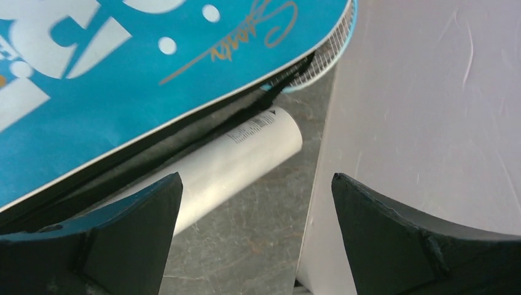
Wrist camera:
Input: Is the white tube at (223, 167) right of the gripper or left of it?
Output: Left
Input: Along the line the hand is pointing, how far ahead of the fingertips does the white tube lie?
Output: 7.8 cm
